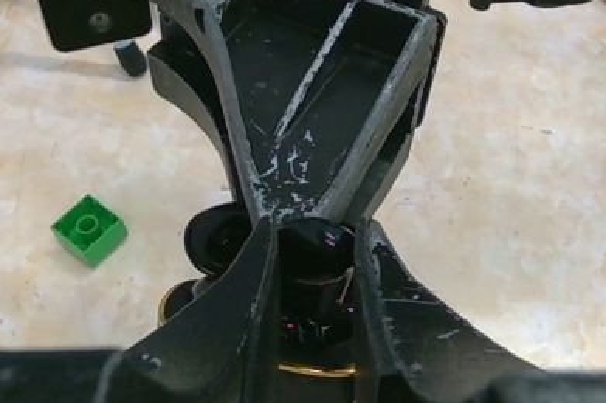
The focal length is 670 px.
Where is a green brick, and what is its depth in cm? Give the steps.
Pixel: (89, 228)
Edges: (70, 210), (112, 252)
Apparent span = sqrt((112 - 70)**2 + (252 - 210)**2) = 59 px
True span ~ 3.9 cm
Distance from the camera = focal length * true span / apparent span = 670 * 3.9 / 59 = 44.3 cm
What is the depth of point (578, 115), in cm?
50.2
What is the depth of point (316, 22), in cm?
19.9
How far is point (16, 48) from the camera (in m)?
0.537
